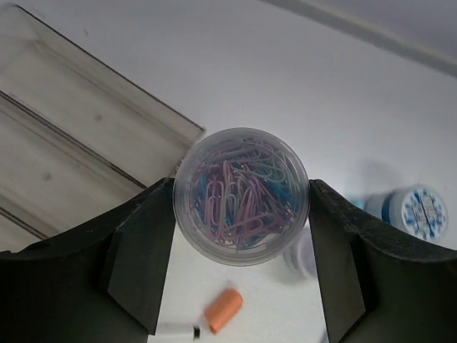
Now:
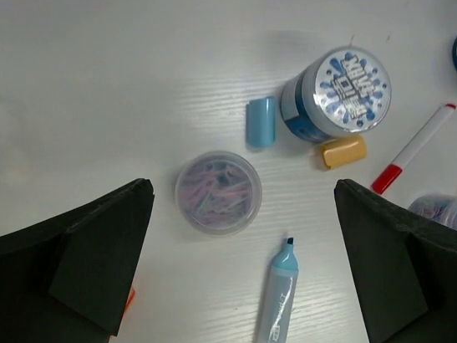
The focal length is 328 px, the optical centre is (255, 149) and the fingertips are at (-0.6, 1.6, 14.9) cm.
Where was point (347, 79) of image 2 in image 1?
[422, 207]
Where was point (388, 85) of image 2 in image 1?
[446, 220]
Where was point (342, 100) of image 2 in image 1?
[416, 220]
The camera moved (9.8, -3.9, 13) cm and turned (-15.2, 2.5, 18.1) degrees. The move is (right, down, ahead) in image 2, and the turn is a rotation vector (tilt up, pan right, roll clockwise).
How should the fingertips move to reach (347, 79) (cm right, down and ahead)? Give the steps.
Same point in image 1: (422, 207)
Lens distortion: small
Without the rotation = (422, 207) rotated by (15.2, -2.5, -18.1) degrees = (402, 69)
Disparity in x = 402 - 347 = 55 px
Pixels from centre = 402 - 255 = 147 px
Depth = (focal length · move right - pixels from centre · move ahead) / disparity = (328 · 9.8 - 147 · 13) / 55 = (3214.4 - 1911) / 55 = 1303.4 / 55 = 23.7 cm
Right of the camera = (x - centre x) · depth / focal length = (347 - 255) · 23.7 / 328 = 6.6 cm
Down from the camera = (y - centre y) · depth / focal length = (79 - 149) · 23.7 / 328 = -5.1 cm
From the fingertips = (right, down, depth) - fingertips = (6.6, -5.1, 23.7) - (-0.6, 1.6, 14.9) = (7.2, -6.7, 8.8) cm
Between the fingers? no
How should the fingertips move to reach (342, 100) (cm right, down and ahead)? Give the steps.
Same point in image 1: (416, 220)
Lens distortion: small
Without the rotation = (416, 220) rotated by (15.2, -2.5, -18.1) degrees = (399, 83)
Disparity in x = 399 - 342 = 57 px
Pixels from centre = 399 - 255 = 144 px
Depth = (focal length · move right - pixels from centre · move ahead) / disparity = (328 · 9.8 - 144 · 13) / 57 = (3214.4 - 1872) / 57 = 1342.4 / 57 = 23.6 cm
Right of the camera = (x - centre x) · depth / focal length = (342 - 255) · 23.6 / 328 = 6.3 cm
Down from the camera = (y - centre y) · depth / focal length = (100 - 149) · 23.6 / 328 = -3.5 cm
From the fingertips = (right, down, depth) - fingertips = (6.3, -3.5, 23.6) - (-0.6, 1.6, 14.9) = (6.9, -5.1, 8.7) cm
Between the fingers? no
